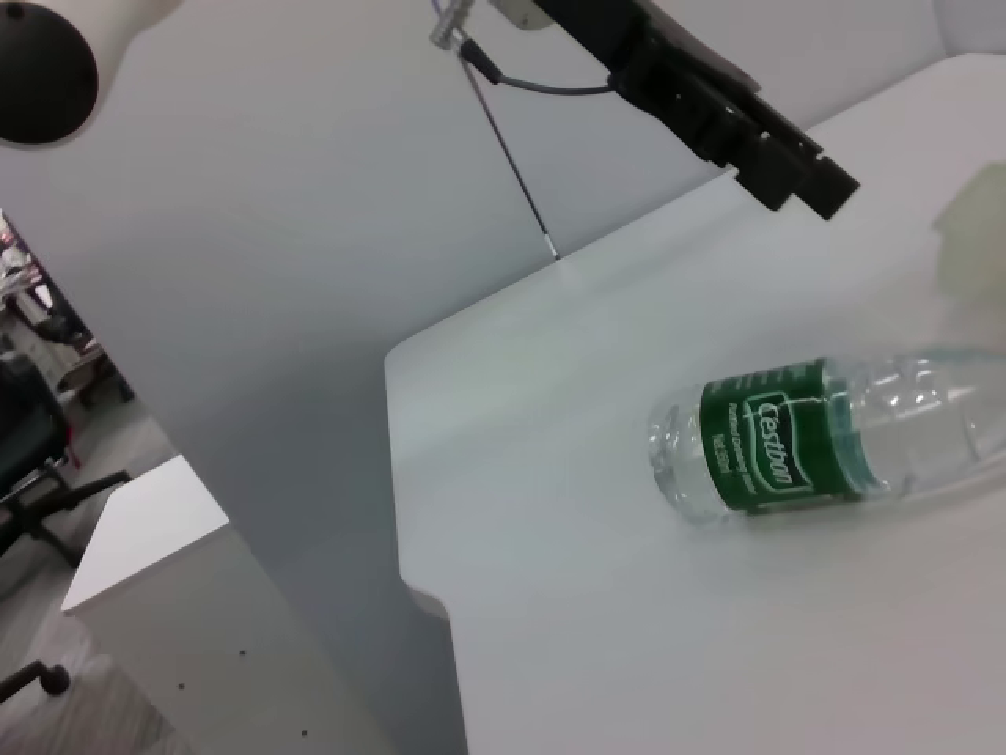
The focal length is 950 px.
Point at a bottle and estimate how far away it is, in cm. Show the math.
Pixel: (805, 433)
Opposite edges: (821, 359), (839, 501)
Span in the image = √((839 − 821)² + (501 − 359)²) = 143 px
Physical span ≈ 6.1 cm
Depth = focal length × physical span ÷ span in the image = 950 × 6.1 ÷ 143 = 40.5 cm
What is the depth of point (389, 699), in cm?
106.8
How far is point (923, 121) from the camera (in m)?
0.777
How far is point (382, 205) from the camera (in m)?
0.849
